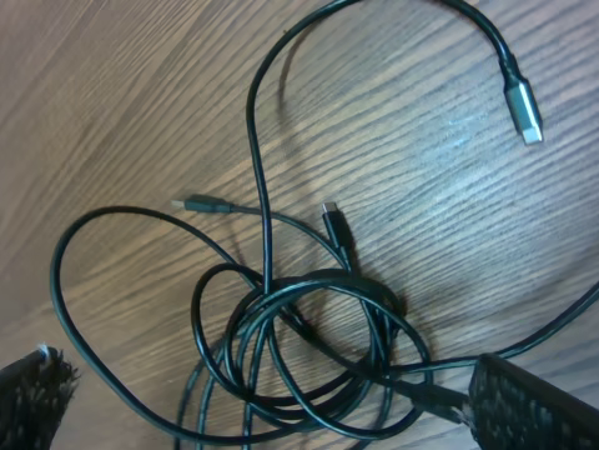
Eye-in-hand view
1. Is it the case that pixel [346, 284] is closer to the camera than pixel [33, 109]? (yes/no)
yes
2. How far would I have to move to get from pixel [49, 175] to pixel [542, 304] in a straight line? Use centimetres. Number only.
41.8
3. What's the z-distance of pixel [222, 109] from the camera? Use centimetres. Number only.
28.6
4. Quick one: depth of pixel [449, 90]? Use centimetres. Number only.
21.8
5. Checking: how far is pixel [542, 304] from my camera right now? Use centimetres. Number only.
20.0
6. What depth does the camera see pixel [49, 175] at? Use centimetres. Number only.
38.5
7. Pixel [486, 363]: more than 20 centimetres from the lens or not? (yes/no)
no
